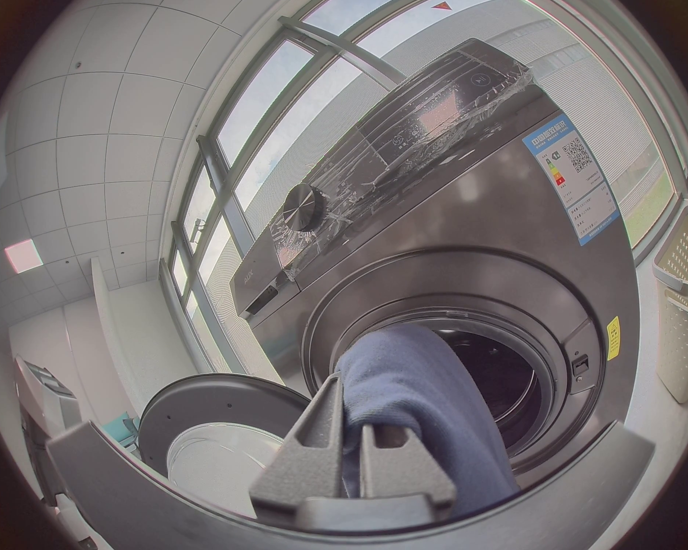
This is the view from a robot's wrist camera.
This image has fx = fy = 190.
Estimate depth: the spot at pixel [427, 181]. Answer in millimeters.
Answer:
154 millimeters
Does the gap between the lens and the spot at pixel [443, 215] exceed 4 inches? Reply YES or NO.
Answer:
YES
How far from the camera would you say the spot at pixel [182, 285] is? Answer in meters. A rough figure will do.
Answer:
2.75 meters
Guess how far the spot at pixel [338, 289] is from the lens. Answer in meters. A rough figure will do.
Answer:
0.24 meters
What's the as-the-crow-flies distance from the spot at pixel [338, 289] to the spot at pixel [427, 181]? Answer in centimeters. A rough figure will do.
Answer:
16 centimeters
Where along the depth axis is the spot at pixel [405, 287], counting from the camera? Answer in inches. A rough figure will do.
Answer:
8 inches
